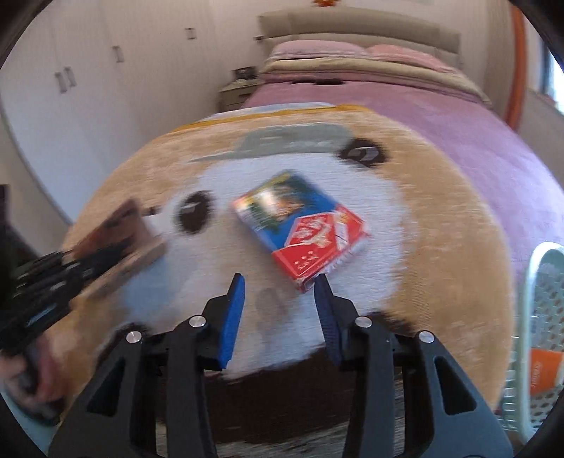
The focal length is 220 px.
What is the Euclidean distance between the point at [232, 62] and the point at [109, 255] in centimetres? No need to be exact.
about 240 cm

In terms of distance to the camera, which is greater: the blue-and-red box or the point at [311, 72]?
the point at [311, 72]

